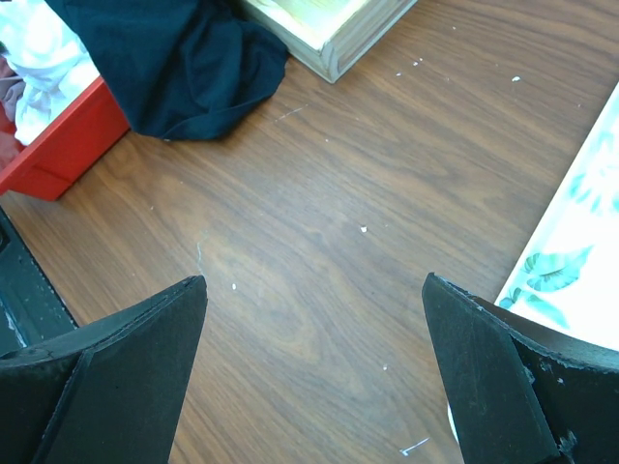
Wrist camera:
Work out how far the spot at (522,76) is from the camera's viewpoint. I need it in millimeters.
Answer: Around 341 mm.
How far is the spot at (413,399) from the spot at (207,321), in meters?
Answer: That's roughly 0.206 m.
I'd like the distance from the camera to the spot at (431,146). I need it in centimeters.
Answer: The spot at (431,146) sits about 35.1 cm away.
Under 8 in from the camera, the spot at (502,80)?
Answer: No.
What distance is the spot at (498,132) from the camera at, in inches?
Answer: Approximately 13.2 in.
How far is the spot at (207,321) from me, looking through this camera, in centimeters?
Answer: 37.7 cm from the camera.
